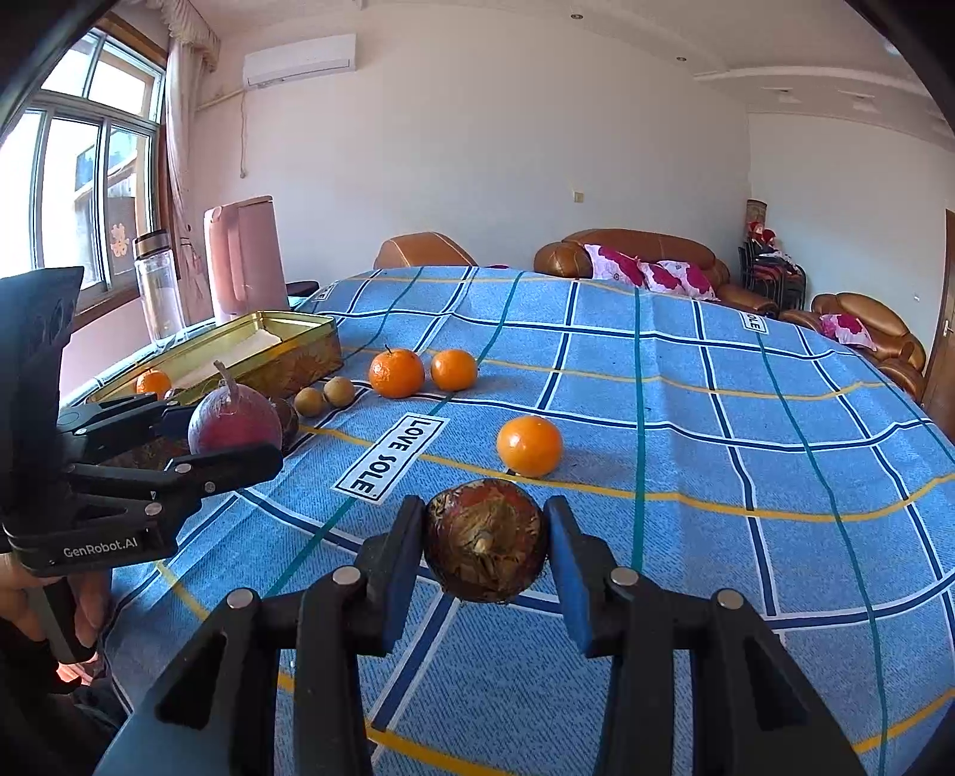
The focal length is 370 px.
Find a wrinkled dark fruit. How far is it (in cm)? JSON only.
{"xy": [485, 532], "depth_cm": 9.6}
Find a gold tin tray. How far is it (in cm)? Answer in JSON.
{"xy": [306, 354], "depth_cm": 32.4}
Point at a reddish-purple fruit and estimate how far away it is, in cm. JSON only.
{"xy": [233, 416], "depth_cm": 13.6}
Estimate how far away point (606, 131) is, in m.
2.283
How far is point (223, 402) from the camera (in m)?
0.137
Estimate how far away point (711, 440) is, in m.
0.236
